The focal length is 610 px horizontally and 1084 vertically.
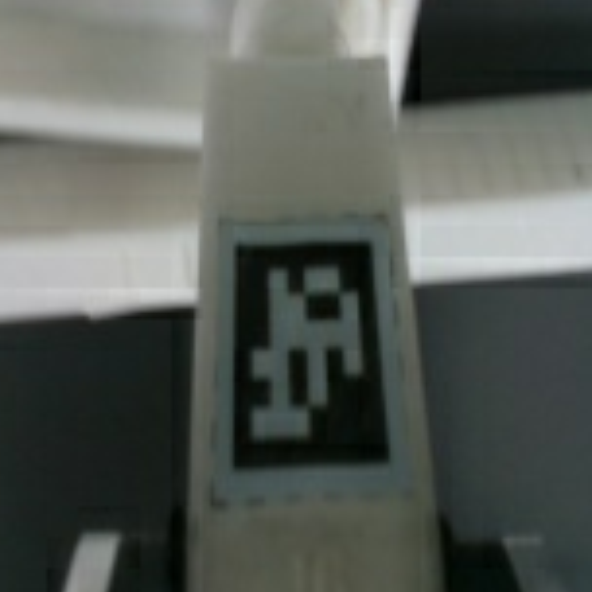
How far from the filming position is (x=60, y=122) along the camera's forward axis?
173 mm

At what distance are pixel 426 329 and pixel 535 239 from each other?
67 millimetres

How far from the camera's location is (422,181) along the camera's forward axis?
0.206 m

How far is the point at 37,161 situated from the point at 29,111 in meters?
0.038

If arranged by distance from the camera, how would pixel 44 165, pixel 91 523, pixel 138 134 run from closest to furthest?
pixel 138 134, pixel 44 165, pixel 91 523

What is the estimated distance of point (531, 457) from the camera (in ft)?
1.039

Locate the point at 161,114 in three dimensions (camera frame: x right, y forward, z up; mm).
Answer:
(-39, 176, 30)

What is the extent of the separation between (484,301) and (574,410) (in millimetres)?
72

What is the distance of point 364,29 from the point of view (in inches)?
6.72

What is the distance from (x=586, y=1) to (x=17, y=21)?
18.3cm

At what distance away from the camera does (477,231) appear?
206 millimetres

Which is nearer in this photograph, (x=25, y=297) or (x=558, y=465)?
(x=25, y=297)

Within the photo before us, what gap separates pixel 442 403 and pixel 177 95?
165mm

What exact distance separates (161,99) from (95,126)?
0.019 m

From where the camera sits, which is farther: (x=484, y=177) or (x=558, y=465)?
(x=558, y=465)

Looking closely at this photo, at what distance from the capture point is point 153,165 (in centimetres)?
20.6

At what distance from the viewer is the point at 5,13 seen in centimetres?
18.4

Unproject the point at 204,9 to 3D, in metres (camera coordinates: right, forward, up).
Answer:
(-0.029, 0.193, 0.051)

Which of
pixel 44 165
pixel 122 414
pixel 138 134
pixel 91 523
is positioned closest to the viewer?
pixel 138 134

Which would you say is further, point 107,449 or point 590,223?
point 107,449

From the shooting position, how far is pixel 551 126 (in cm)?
21.6

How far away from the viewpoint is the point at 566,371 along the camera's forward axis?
290 mm

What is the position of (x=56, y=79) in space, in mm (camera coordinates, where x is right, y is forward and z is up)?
(-70, 175, 35)
